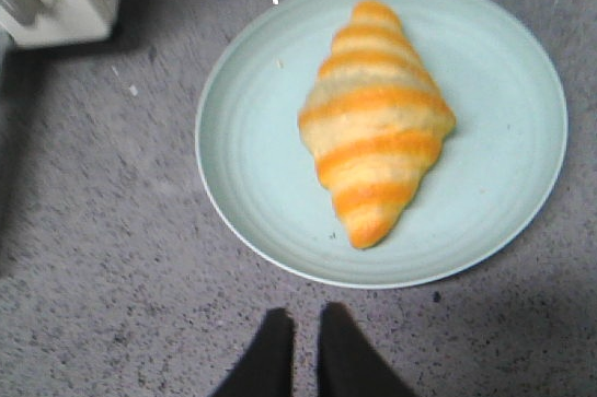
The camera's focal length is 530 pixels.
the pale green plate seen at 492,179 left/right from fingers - right: 4 inches
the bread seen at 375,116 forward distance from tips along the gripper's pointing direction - 7 inches
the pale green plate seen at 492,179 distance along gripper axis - 7 inches
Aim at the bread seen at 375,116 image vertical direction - up
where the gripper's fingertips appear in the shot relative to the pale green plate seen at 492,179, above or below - below
